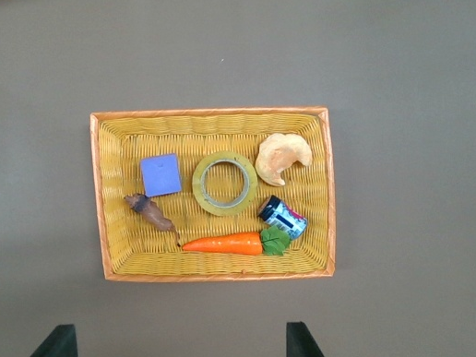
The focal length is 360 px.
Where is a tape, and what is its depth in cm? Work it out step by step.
Pixel: (220, 208)
Endpoints: (192, 183), (256, 183)
Span in the image = 256 - 192 = 64 px
Physical span ≈ 11.3 cm
Distance from the camera = focal length · physical span / span in the image = 360 · 11.3 / 64 = 63.6 cm
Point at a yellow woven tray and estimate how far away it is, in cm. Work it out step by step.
Pixel: (141, 253)
Endpoints: (96, 198), (333, 191)
Span in the image = √((333 - 96)² + (198 - 191)²) = 237 px
Physical span ≈ 39.7 cm
Distance from the camera = focal length · physical span / span in the image = 360 · 39.7 / 237 = 60.3 cm
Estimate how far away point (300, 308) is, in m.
0.662
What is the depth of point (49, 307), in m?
0.667
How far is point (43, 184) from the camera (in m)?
0.657
